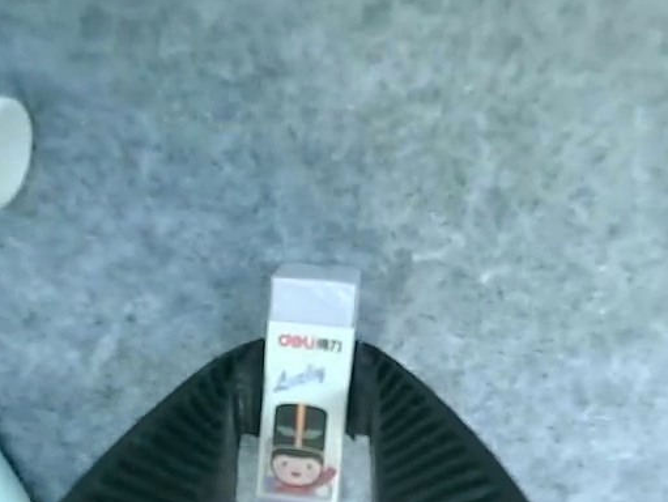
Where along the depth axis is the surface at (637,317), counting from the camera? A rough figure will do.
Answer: 0.13 m.
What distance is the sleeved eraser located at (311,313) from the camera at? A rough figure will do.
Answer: 0.11 m.
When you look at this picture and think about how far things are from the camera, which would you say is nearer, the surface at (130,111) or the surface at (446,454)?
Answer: The surface at (446,454).
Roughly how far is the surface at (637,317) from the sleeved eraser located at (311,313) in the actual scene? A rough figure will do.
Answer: 0.07 m.
